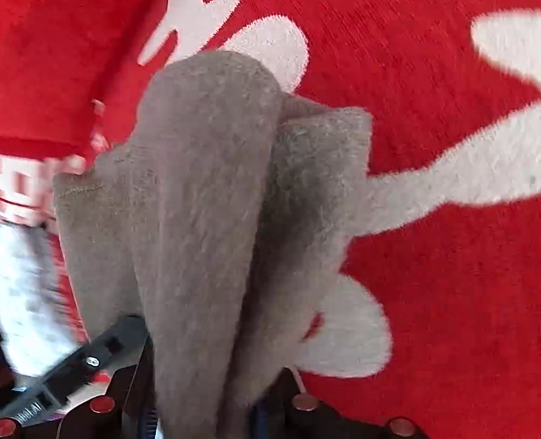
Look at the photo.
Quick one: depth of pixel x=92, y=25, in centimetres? roughly 21.5 centimetres
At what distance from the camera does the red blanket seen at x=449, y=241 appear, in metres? roughly 0.099 metres
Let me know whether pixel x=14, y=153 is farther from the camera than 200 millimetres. yes
